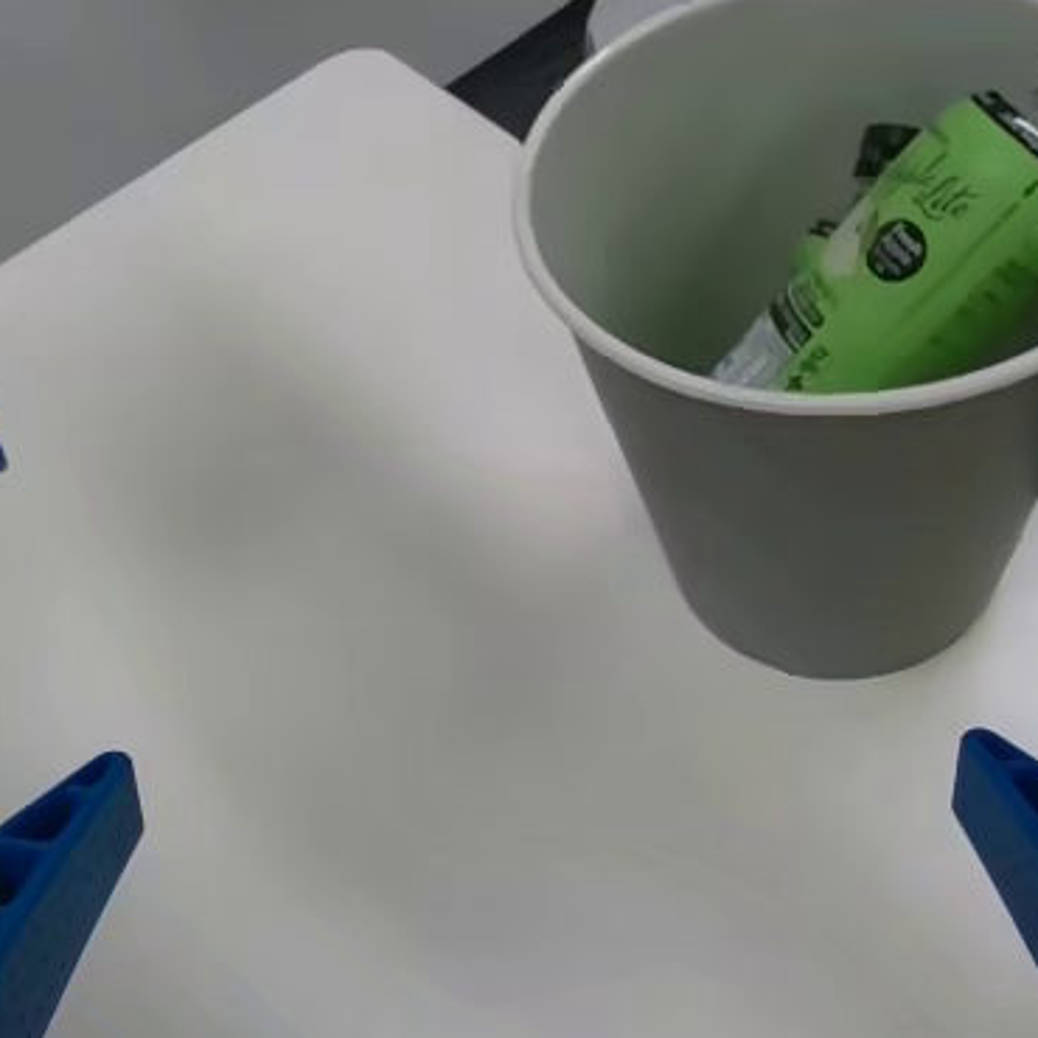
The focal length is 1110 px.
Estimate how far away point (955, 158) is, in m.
0.333
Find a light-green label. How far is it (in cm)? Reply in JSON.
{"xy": [949, 251], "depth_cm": 33.5}
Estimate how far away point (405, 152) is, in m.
0.764
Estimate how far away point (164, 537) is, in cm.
60.7
